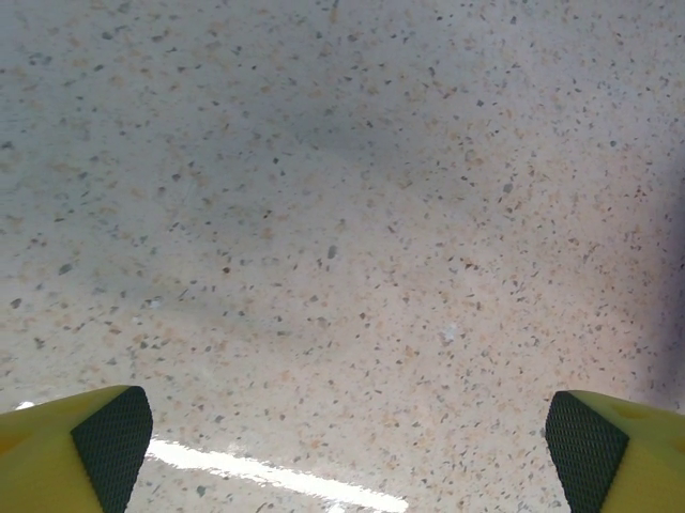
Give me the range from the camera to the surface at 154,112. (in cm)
About 15 centimeters.

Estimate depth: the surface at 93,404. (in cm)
About 8 centimeters.

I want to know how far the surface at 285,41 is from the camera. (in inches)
About 6 inches.

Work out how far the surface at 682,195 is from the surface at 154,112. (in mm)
About 251 millimeters.

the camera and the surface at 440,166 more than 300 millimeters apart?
No.

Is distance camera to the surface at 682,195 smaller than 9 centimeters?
No.

